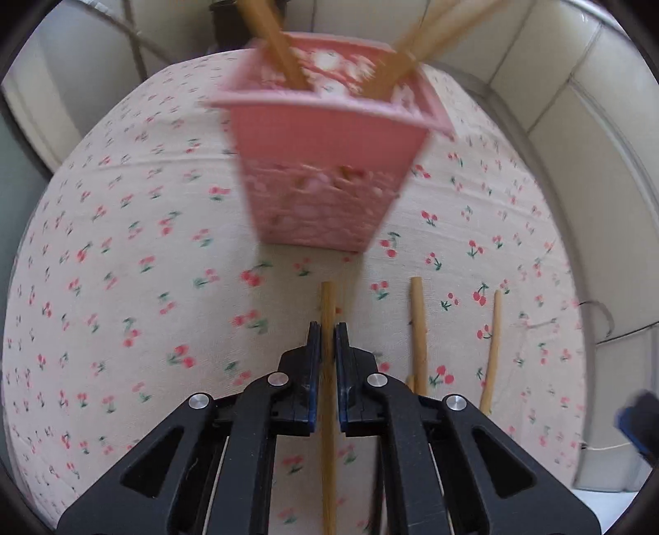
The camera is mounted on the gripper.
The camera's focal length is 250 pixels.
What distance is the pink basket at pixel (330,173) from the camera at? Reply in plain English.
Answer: Approximately 90 mm.
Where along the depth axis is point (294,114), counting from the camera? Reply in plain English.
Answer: Looks like 64 mm.
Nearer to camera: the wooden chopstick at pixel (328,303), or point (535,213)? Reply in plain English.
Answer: The wooden chopstick at pixel (328,303), it seems.
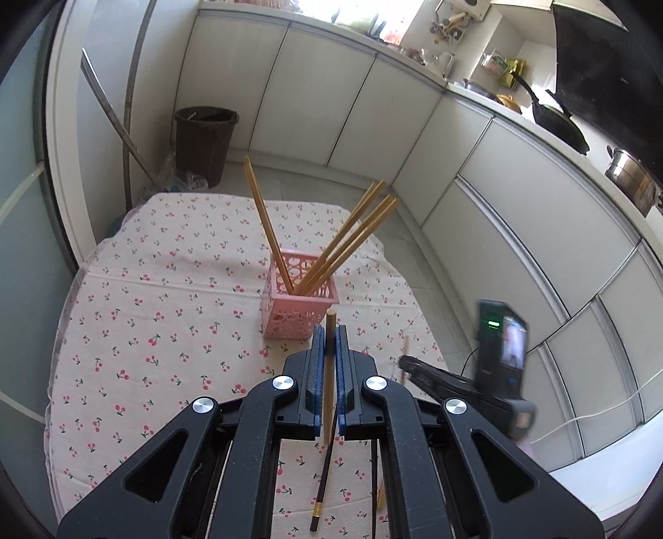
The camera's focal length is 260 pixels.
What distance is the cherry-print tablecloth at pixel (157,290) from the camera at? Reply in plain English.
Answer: Approximately 306 mm.
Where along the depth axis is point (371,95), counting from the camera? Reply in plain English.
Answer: Looks like 957 mm.
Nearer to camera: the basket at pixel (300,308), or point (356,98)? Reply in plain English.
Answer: The basket at pixel (300,308), it seems.
